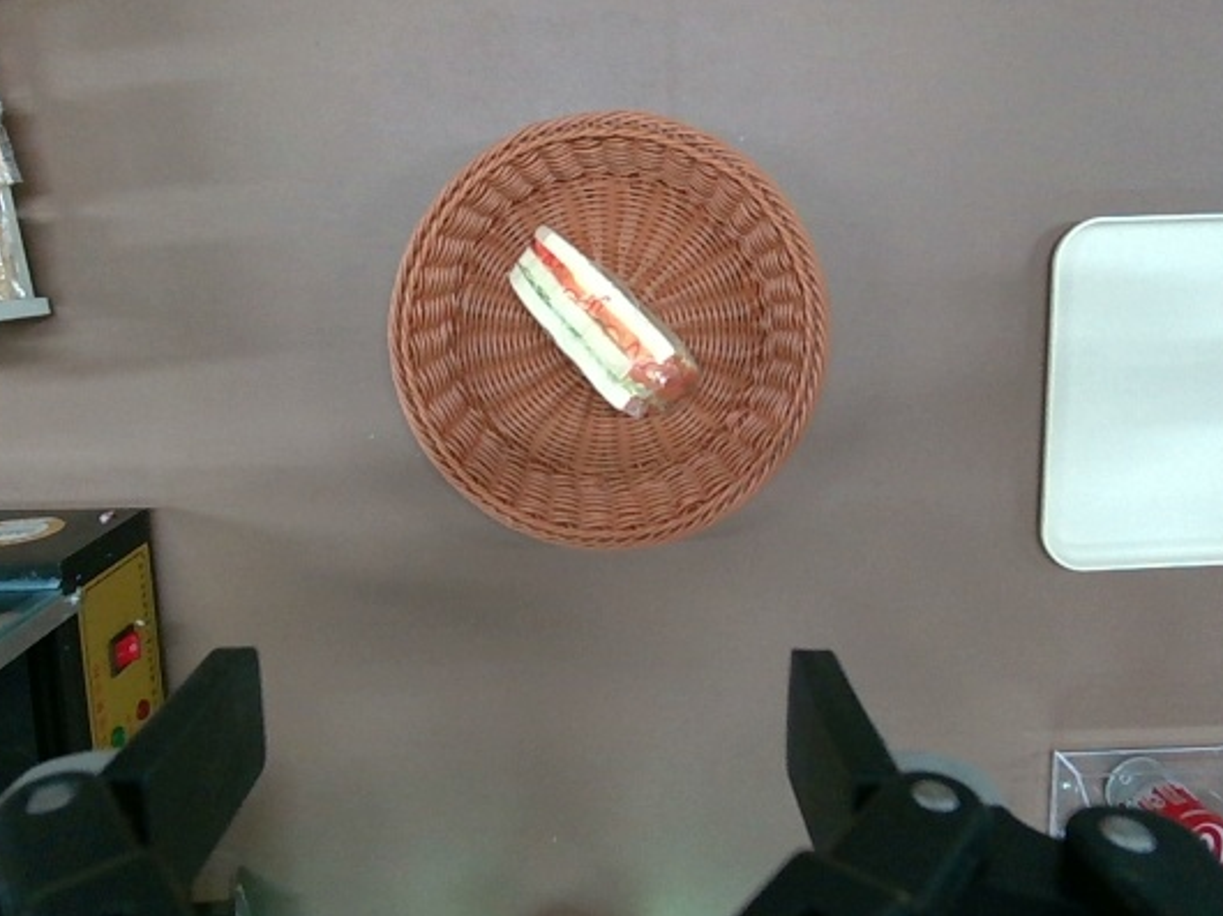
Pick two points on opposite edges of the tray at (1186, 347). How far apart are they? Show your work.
True size: about 25.6 cm
Edges: (1186, 218), (1186, 564)
Size in pixels = 564 - 218 = 346 px
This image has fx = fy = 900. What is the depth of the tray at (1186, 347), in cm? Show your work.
Depth = focal length * true size / size in pixels = 900 * 25.6 / 346 = 66.6 cm
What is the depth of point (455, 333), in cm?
60.6
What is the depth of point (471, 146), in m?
0.612
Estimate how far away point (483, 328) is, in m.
0.613
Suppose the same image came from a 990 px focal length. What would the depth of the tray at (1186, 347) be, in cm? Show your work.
Depth = focal length * true size / size in pixels = 990 * 25.6 / 346 = 73.2 cm
